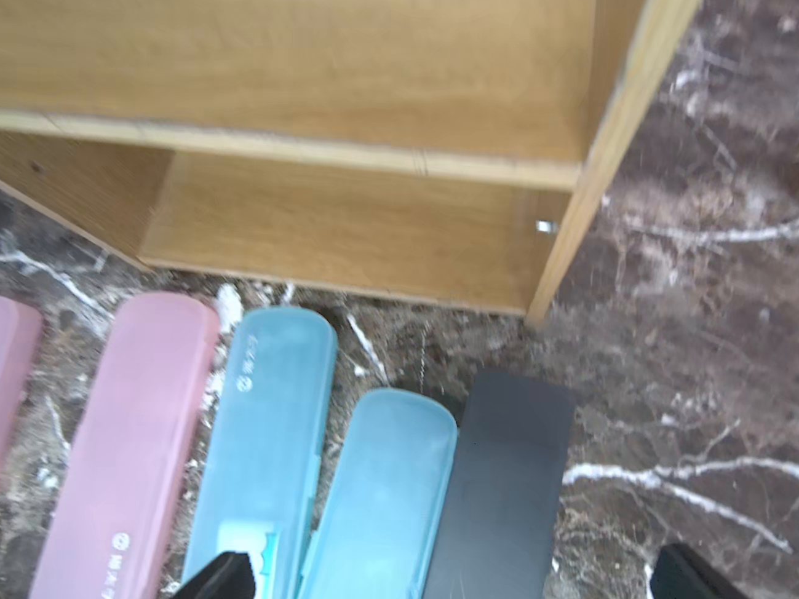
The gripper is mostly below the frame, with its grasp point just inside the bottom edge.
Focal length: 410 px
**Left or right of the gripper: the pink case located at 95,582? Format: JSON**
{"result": "left"}

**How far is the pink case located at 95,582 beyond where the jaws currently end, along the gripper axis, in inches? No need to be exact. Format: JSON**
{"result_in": 4}

